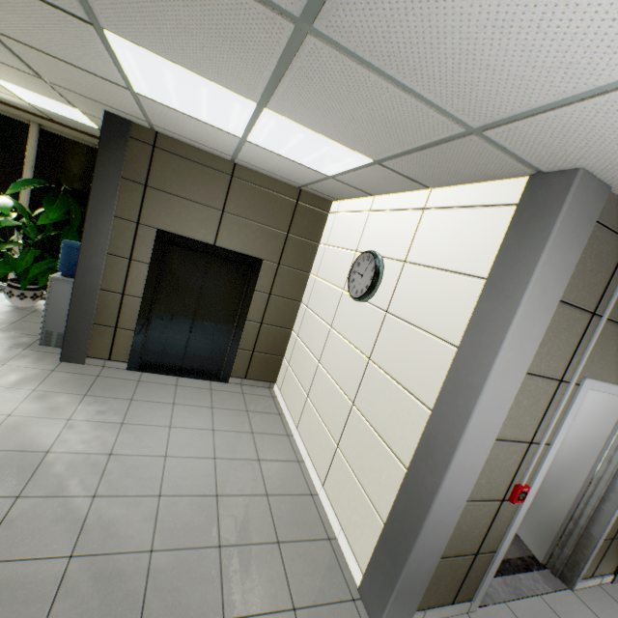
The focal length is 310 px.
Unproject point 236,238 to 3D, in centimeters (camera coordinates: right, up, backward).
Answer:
(-108, 105, -457)

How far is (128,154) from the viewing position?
12.8ft

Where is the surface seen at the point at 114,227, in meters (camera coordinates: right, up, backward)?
(-2.55, 1.07, -4.05)

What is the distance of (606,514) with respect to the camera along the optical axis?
3.02 metres

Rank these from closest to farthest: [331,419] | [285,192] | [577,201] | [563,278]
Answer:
[577,201] → [563,278] → [331,419] → [285,192]

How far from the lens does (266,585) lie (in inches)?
90.7

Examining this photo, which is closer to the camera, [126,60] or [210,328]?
[126,60]

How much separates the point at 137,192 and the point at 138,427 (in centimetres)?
292

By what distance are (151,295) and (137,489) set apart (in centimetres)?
252

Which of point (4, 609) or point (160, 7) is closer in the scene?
point (160, 7)

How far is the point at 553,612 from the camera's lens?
2.83 meters

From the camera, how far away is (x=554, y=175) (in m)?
1.78

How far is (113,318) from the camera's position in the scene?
433 centimetres

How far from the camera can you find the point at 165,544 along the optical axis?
2.37m

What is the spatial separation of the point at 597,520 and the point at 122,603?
4.20 meters

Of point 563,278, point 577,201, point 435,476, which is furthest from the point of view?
point 435,476

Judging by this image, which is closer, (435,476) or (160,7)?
(160,7)

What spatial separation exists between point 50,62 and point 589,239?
4331 mm

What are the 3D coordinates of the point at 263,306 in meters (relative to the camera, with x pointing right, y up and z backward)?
(-0.74, 0.04, -4.98)

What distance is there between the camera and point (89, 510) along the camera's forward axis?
243cm

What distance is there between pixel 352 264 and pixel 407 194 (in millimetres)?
940

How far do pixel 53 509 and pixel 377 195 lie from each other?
13.6 feet

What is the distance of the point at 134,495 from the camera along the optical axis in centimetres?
267
